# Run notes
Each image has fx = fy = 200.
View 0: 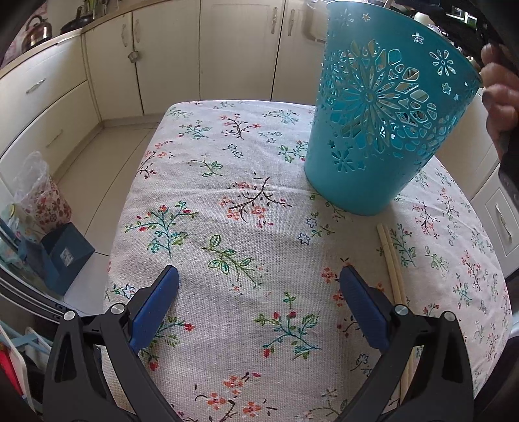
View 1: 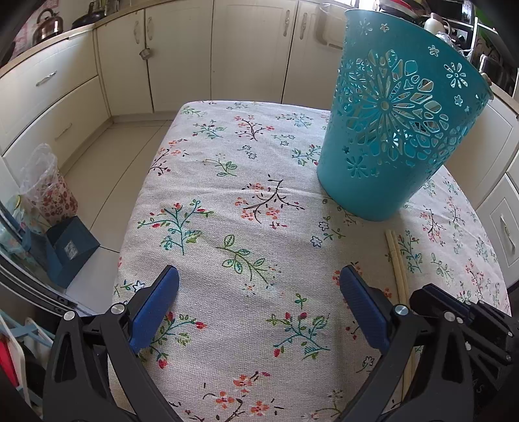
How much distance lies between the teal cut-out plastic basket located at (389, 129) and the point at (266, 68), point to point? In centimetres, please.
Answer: Approximately 91.2 cm.
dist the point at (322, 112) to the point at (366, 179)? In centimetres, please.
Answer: Approximately 21.0 cm.
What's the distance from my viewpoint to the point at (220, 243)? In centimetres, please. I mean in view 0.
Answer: Approximately 13.3 cm.
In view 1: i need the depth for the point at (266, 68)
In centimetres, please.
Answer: Approximately 76.9 cm.
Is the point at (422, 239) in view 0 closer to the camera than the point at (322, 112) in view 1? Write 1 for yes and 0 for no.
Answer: 1
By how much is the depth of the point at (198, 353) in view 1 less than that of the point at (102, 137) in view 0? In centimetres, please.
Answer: 82.3 cm.
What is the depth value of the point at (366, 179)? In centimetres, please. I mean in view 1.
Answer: Approximately 13.6 cm.
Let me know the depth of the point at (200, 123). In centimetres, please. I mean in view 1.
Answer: Approximately 22.4 cm.
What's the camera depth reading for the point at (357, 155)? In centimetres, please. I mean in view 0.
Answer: Approximately 12.3 cm.
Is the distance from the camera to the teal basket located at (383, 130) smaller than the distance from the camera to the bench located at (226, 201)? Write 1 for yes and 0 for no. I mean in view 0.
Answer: 1
